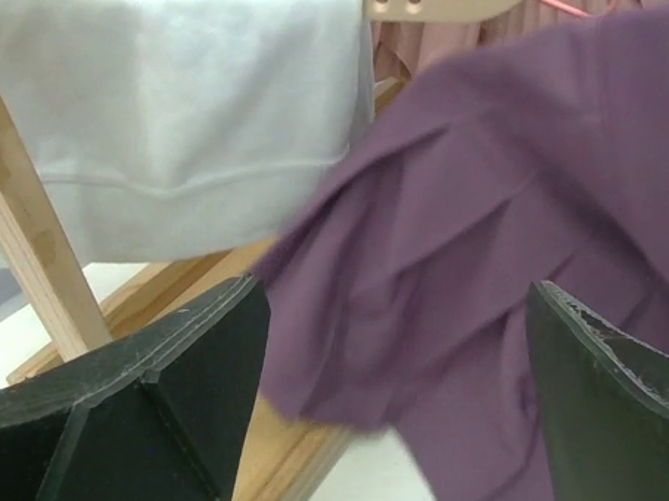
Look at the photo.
For the fingertips to be even with the white garment located at (x=186, y=84), the arm must advance 12.8 centimetres.
